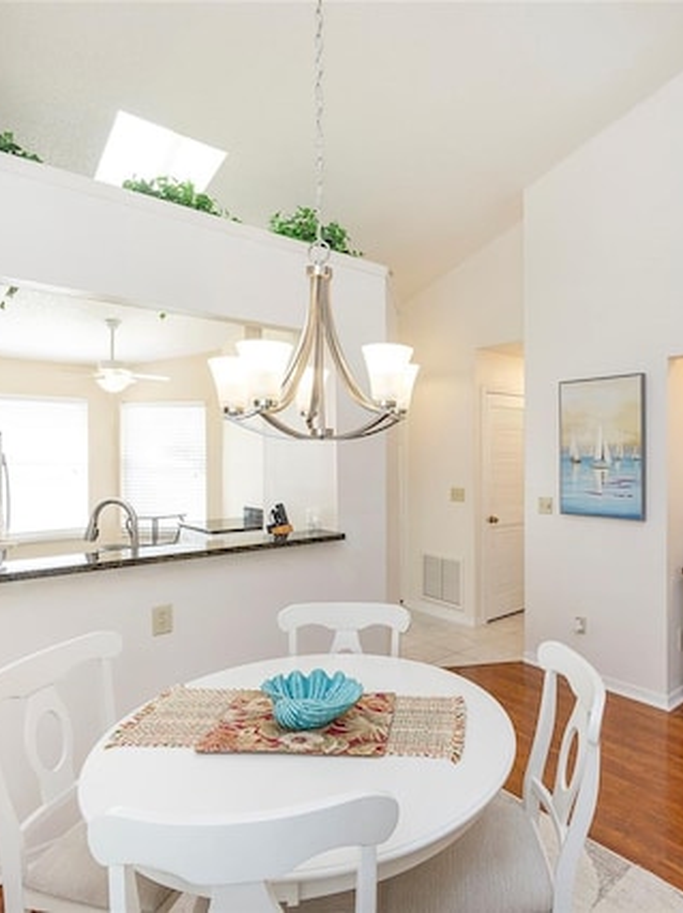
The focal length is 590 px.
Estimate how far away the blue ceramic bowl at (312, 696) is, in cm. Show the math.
Opposite edges: (266, 698), (364, 690)
Real span ~ 25.3 cm
Span in pixels = sqrt((364 - 266)**2 + (698 - 690)**2) = 98 px
Depth = focal length * real span / span in pixels = 590 * 25.3 / 98 = 152.3 cm
